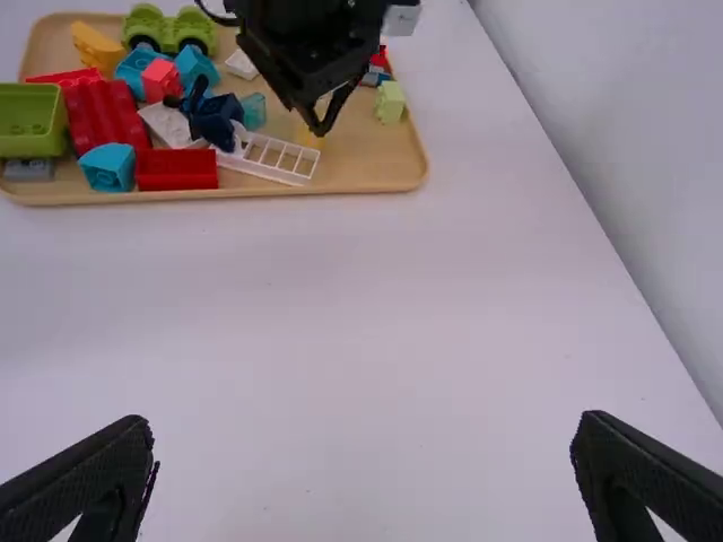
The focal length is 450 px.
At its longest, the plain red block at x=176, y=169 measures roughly 65 mm.
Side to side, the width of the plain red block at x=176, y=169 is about 35 mm.
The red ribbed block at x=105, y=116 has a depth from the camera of 381 mm.
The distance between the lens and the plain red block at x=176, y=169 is 368 mm.
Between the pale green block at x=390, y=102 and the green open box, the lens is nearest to the green open box.
